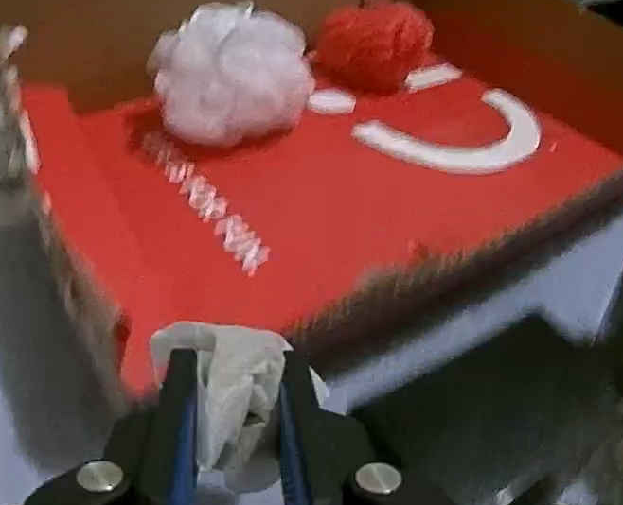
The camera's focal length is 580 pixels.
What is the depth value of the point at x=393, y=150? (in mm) Roughly 329 mm from the viewpoint.
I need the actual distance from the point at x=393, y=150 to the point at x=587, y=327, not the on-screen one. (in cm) Around 15 cm.
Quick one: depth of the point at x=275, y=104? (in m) It's 0.32 m away.
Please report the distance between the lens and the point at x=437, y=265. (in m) Estimated at 0.20 m.
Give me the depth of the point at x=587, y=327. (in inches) Approximately 9 in.
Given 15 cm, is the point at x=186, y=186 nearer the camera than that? no
